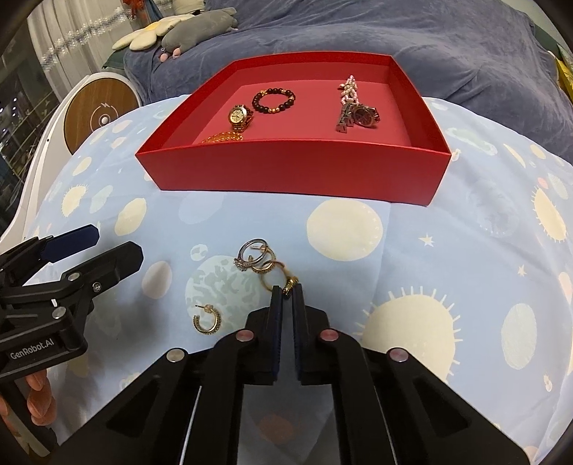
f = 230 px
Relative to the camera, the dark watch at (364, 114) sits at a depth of 190 mm.
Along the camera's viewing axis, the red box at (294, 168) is 143 mm out.
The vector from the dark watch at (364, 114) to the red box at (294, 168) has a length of 113 mm.
